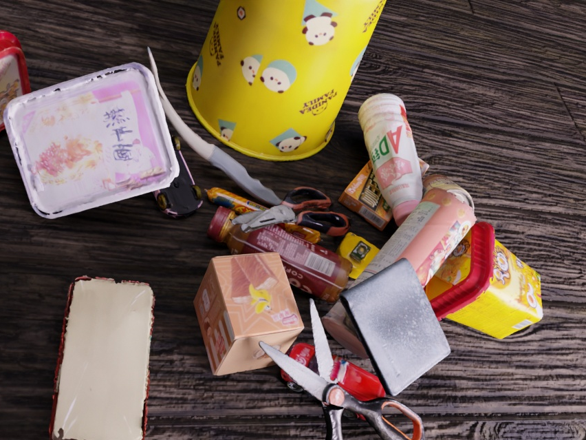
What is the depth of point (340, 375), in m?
0.670
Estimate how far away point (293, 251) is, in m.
0.728
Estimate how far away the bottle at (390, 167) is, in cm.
87.0
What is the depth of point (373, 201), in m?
0.893
